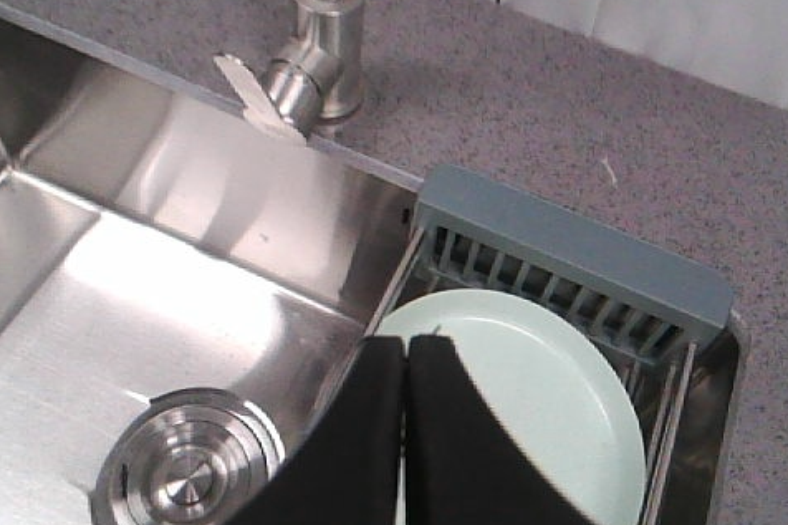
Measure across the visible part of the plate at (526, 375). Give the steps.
True size: about 15.4 cm
Opposite edges: (434, 294), (644, 479)
Size in the image = sqrt((644 - 434)^2 + (479 - 294)^2) = 280 px
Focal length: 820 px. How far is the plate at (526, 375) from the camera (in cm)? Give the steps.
Depth = focal length * true size / size in the image = 820 * 15.4 / 280 = 45.1 cm
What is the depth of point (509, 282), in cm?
51.5
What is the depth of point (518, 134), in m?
0.522
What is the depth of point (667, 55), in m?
0.568
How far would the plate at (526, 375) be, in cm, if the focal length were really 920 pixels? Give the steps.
Depth = focal length * true size / size in the image = 920 * 15.4 / 280 = 50.6 cm
